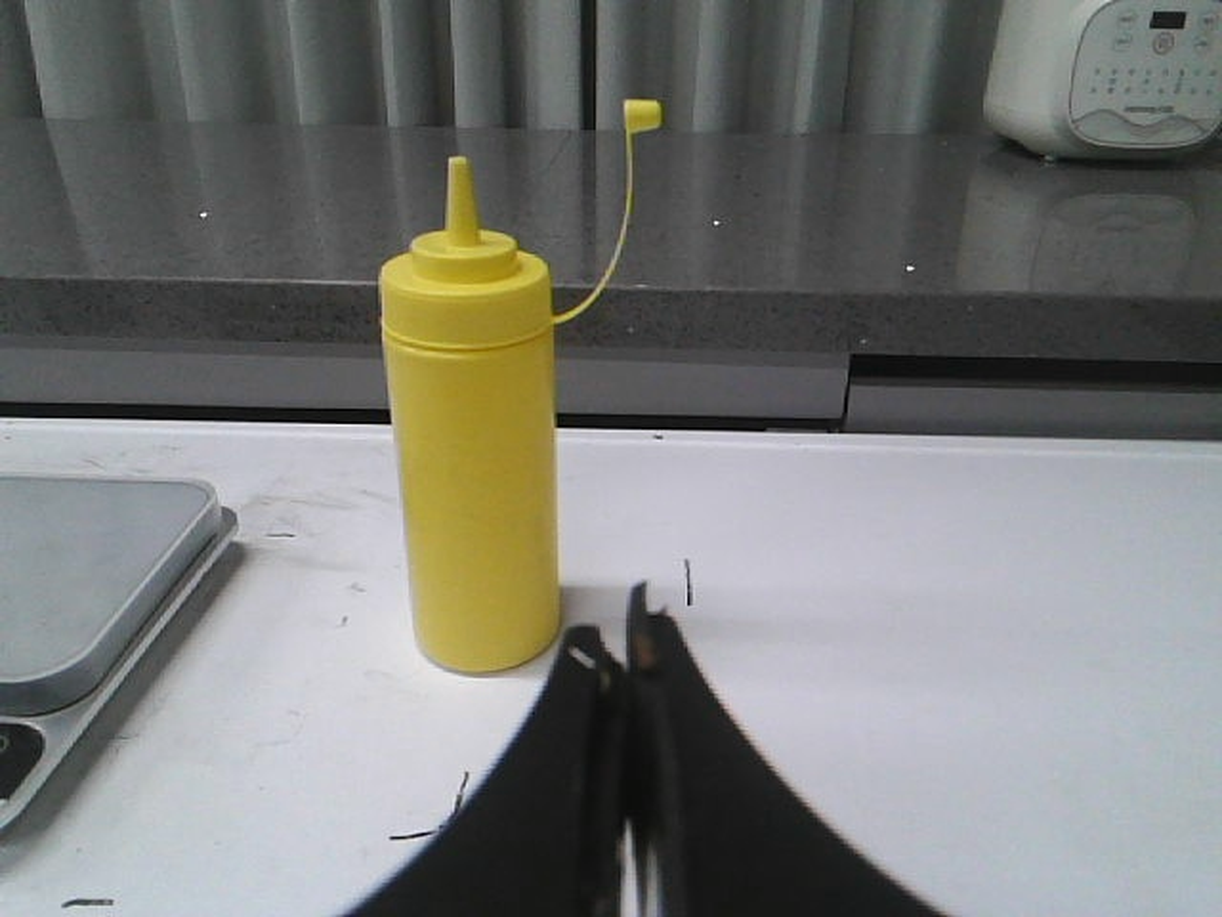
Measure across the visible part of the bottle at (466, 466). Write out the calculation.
Physical size ≈ 17.6 cm
Endpoints: (433, 661), (506, 235)
Size in the image = √((506 - 433)² + (661 - 235)²) = 432 px
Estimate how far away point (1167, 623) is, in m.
0.42
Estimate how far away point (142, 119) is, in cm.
115.5
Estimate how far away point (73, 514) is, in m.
0.43
